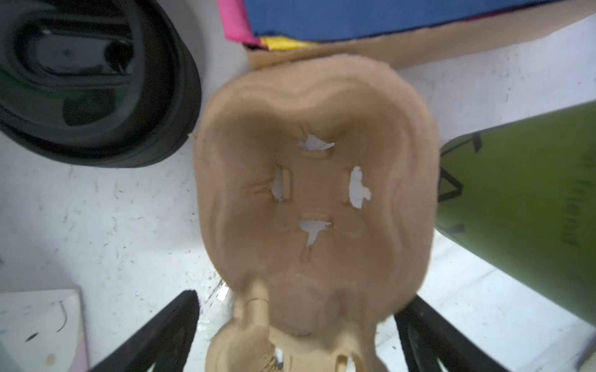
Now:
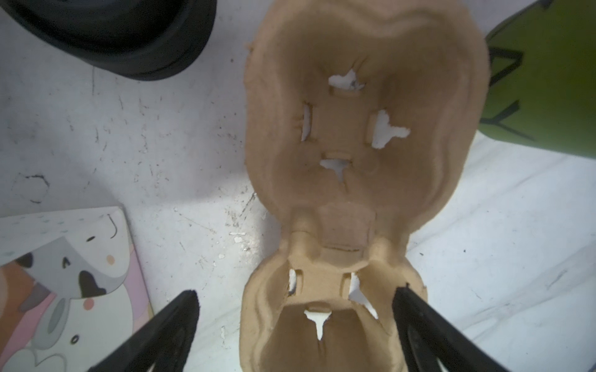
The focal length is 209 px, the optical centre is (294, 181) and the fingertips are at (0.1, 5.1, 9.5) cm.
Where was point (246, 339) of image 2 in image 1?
out of view
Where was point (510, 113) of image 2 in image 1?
[458, 231]
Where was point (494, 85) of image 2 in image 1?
[445, 200]
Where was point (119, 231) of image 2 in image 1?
[69, 321]
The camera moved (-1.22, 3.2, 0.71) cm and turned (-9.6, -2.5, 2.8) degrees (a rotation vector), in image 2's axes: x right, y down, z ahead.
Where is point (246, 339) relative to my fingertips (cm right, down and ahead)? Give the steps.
Match in image 1: out of view, so can't triangulate
Estimated depth ≈ 9.5 cm
Right of the camera ≈ -2.2 cm
Down from the camera ≈ 6.7 cm
From the fingertips = (right, down, depth) - fingertips = (-2.2, 6.7, 9.5) - (0.1, 5.1, 9.5) = (-2.3, 1.6, 0.0) cm
Is that point where the fingertips would close? maybe
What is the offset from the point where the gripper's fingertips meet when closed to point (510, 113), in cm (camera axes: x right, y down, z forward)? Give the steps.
Match in image 1: (458, 231)
Lens distortion: small, but non-square pixels can throw off triangulation
Estimated depth ≈ 9.9 cm
Right of the camera ≈ 10.2 cm
Down from the camera ≈ -3.0 cm
From the fingertips = (right, down, depth) - fingertips = (10.2, -3.0, 9.9) - (0.1, 5.1, 9.5) = (10.1, -8.1, 0.4) cm
Is that point where the fingertips would close? no
